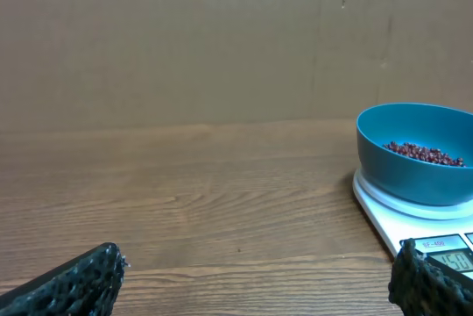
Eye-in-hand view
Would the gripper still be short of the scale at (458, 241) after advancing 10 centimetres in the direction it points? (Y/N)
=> Y
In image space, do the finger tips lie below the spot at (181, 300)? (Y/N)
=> N
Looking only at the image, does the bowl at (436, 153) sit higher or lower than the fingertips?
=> Higher
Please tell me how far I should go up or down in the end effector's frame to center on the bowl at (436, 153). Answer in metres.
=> 0.088 metres down
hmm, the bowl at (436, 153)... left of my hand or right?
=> Right
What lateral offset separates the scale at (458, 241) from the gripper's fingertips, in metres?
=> 0.198 metres right
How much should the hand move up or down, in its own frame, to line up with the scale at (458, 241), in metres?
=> 0.128 metres down
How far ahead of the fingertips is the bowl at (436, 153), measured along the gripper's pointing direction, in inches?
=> 10.8 inches
